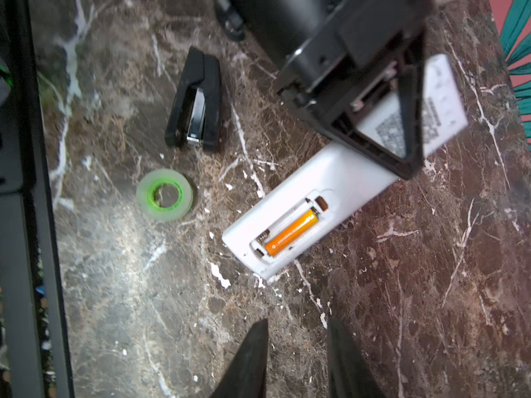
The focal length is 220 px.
Which is horizontally closer to the image's left edge, the battery at (304, 223) or the green tape roll at (160, 177)?
the green tape roll
Which of the green tape roll at (160, 177) or the battery at (304, 223) could the wrist camera touch with a longer straight move?
the green tape roll
If this image were rotated a full 360 degrees, on which side of the battery at (304, 223) would the green tape roll at (160, 177) be, left or right?
left
Sorting objects by depth in ascending order, with depth measured from the camera, which comes last, the battery at (304, 223) or the green tape roll at (160, 177)?
the green tape roll
